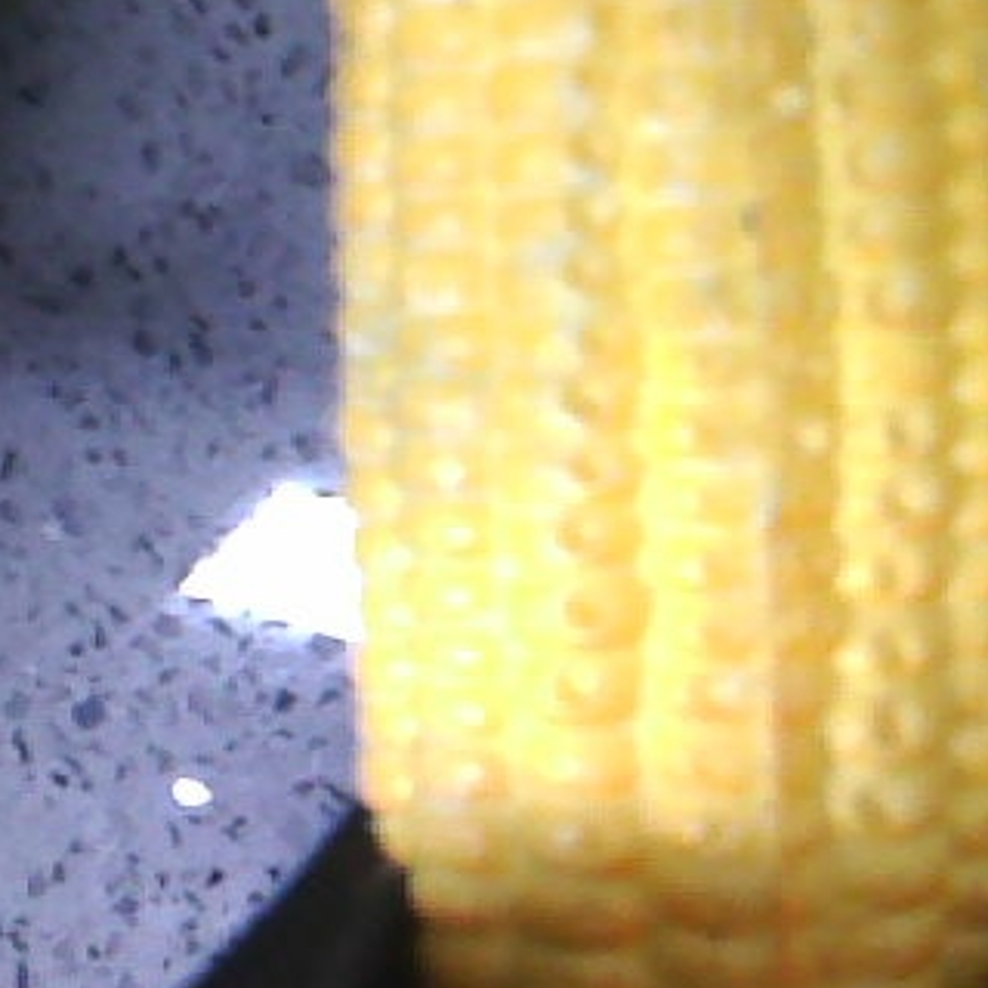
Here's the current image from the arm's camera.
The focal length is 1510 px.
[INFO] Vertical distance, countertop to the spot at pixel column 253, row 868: 0 millimeters.
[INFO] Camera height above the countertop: 131 millimeters.
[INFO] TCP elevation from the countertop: 18 millimeters.
